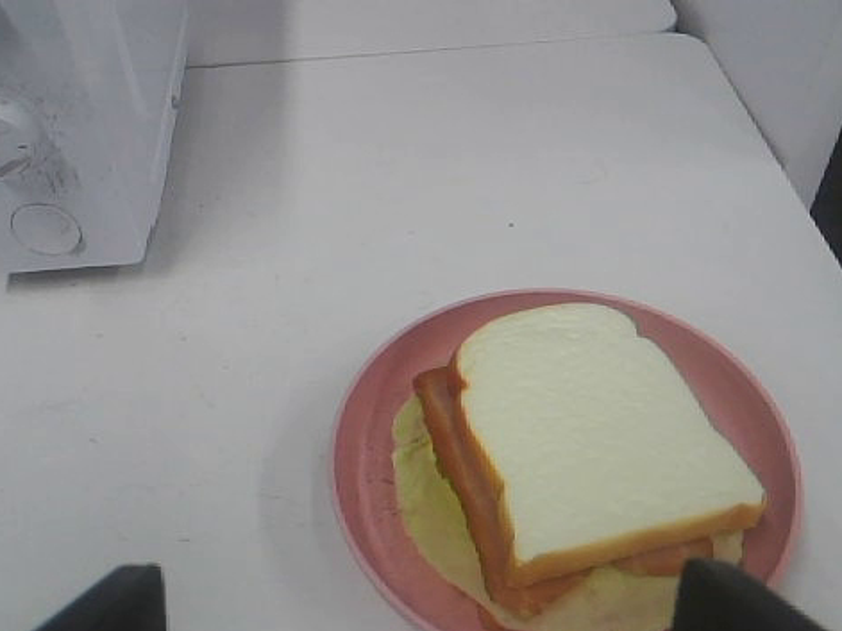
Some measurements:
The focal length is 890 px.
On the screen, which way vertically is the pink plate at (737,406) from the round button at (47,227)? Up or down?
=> down
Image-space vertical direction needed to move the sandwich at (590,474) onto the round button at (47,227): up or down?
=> up
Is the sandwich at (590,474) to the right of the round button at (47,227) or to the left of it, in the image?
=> right
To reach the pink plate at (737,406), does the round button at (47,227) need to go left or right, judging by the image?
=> right
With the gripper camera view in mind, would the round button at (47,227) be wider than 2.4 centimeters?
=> yes
